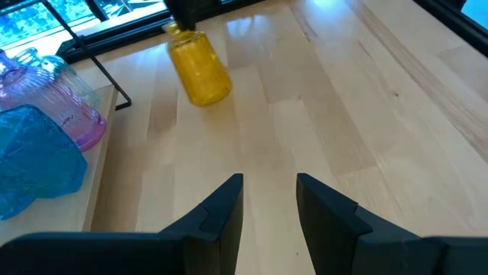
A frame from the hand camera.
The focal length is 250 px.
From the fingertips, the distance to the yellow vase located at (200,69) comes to twenty-three centimetres.
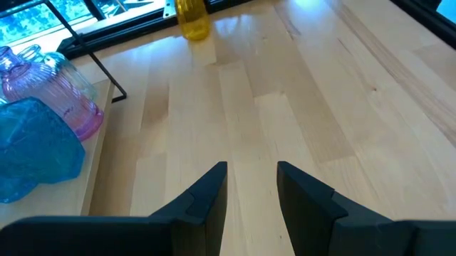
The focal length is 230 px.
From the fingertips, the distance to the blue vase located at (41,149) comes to twenty-five centimetres.
